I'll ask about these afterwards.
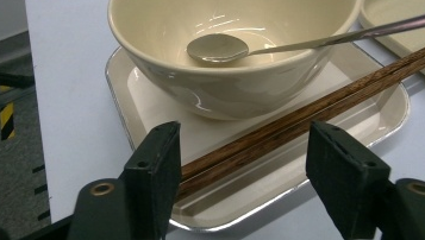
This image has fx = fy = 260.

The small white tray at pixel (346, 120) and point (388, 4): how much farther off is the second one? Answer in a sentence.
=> It's 2.0 in farther away.
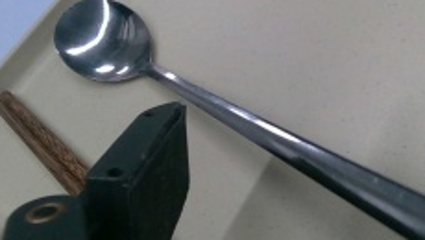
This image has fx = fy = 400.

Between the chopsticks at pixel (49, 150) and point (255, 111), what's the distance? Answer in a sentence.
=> My estimate is 3.4 in.
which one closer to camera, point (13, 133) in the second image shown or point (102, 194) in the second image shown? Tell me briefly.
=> Should be point (102, 194) in the second image shown.
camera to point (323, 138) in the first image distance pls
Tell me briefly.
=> Somewhere near 3.3 in.
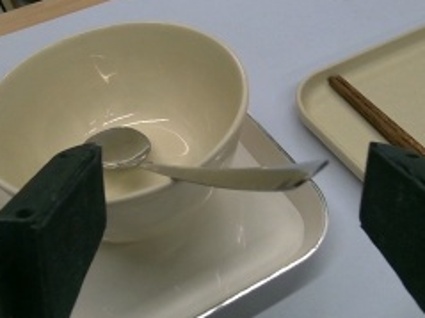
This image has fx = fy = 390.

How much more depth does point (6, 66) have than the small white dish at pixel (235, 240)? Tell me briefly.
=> 4.6 in.
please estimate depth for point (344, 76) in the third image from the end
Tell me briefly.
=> Estimated at 6.7 in.
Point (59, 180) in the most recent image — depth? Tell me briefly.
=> About 3.1 in from the camera.
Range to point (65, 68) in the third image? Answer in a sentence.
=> I'd estimate 8.0 in.
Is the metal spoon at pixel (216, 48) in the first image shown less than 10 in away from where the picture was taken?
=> yes
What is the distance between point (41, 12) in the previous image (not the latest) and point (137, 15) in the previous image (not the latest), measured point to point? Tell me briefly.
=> approx 3.0 in
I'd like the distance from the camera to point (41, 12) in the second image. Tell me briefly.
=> Approximately 9.0 in.
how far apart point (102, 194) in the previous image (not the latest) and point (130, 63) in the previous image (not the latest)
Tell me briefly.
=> approx 4.2 in
